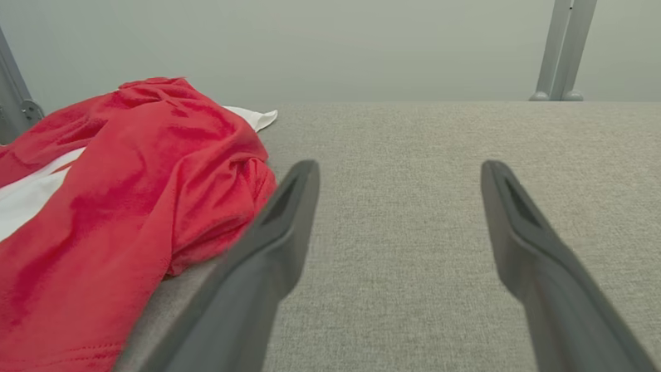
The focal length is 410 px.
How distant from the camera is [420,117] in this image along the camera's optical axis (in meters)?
0.406

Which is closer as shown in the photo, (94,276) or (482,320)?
(482,320)

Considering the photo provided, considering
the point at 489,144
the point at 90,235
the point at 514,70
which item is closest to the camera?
the point at 90,235

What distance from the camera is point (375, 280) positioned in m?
0.240

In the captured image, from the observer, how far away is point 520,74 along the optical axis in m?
0.720

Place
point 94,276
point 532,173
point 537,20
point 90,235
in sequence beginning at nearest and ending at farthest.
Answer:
point 94,276, point 90,235, point 532,173, point 537,20

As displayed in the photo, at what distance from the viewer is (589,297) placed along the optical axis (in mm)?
63

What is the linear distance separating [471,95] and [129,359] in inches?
27.58

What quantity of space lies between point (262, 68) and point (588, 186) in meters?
0.607

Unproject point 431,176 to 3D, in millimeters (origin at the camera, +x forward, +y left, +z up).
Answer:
(312, -79, 7)

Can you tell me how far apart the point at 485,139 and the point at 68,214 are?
1.035 ft

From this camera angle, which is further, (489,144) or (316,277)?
(489,144)

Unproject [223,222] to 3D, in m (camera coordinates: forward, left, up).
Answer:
(0.254, 0.062, -0.021)

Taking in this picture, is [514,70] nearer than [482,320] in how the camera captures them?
No

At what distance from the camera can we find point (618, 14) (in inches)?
25.13

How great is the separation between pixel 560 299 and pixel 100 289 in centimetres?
22.3

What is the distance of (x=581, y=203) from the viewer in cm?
27.2

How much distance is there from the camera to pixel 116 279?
223 millimetres

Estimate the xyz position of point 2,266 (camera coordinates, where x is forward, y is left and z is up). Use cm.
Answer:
(23.9, 17.5, -4.2)

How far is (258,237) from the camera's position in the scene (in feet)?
0.271

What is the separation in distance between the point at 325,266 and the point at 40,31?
2.534 feet

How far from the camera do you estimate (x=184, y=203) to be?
24.6 cm

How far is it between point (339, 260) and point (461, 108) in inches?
9.94
